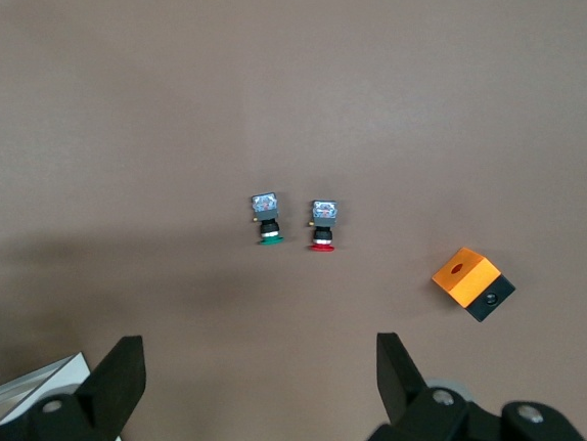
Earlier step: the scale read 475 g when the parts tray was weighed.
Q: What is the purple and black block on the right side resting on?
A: The block is orange and black, not purple; it rests on a plain flat surface.
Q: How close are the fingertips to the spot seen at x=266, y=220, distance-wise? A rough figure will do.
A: Something like 45 cm.
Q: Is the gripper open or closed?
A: It is open.
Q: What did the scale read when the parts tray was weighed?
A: 475 g
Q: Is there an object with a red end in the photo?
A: Yes, there is.
